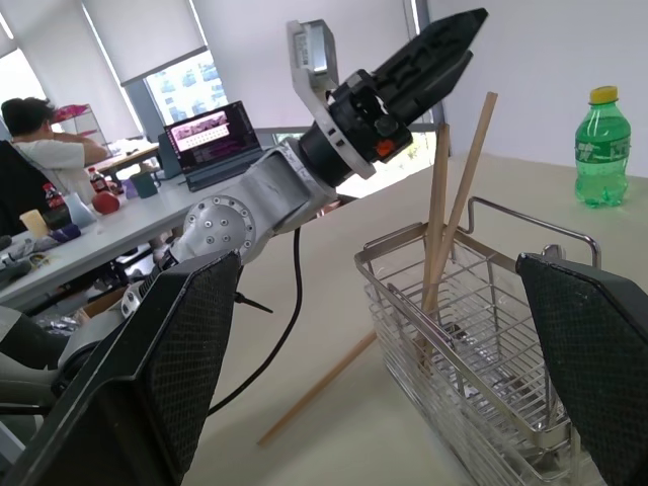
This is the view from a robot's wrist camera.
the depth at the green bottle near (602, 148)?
The green bottle near (602, 148) sits 53 cm from the camera.

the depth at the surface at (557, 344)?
The surface at (557, 344) sits 9 cm from the camera.

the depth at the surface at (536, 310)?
The surface at (536, 310) sits 9 cm from the camera.

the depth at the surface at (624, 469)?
The surface at (624, 469) sits 7 cm from the camera.

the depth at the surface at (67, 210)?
The surface at (67, 210) sits 132 cm from the camera.

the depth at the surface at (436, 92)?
The surface at (436, 92) sits 25 cm from the camera.

